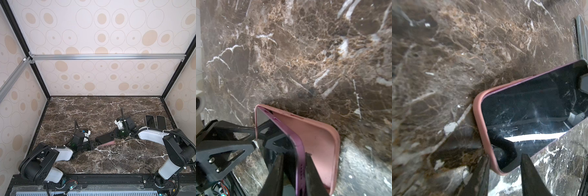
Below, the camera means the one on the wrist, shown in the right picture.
What's the left-right separation from the fingertips to the case near [478, 118], in meters? Tell me briefly.
Maybe 0.020 m left.
How much does the wrist need to advance for the fingertips to be even with the case near [478, 118], in meters? Tell me briefly.
About 0.012 m, forward only.
How much up or down, in gripper terms, separates the jaws' aim from the case near [478, 118], in meters? Tell me briefly.
It's 0.033 m up.
